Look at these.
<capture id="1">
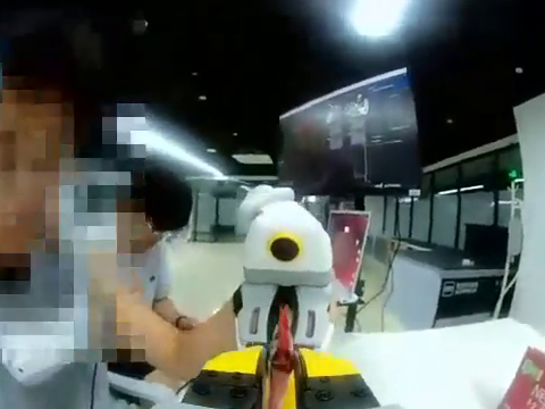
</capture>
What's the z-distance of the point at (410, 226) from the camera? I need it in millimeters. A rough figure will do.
4463 mm
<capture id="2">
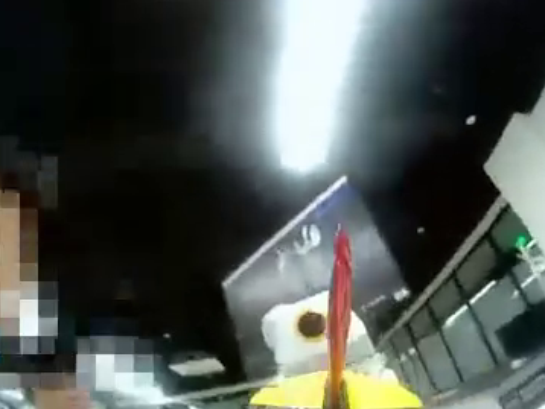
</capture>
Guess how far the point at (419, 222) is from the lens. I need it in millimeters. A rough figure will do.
3060 mm
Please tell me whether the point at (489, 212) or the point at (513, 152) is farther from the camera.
the point at (489, 212)
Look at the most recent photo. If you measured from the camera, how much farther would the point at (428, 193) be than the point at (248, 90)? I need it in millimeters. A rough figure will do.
872 mm
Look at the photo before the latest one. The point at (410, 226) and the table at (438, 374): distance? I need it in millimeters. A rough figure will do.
4811 mm
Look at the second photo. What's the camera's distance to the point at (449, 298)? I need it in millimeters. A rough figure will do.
3946 mm
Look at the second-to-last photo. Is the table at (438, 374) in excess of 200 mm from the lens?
yes
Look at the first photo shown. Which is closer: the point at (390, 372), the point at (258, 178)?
the point at (390, 372)
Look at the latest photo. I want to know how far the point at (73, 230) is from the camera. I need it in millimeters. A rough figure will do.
2345 mm
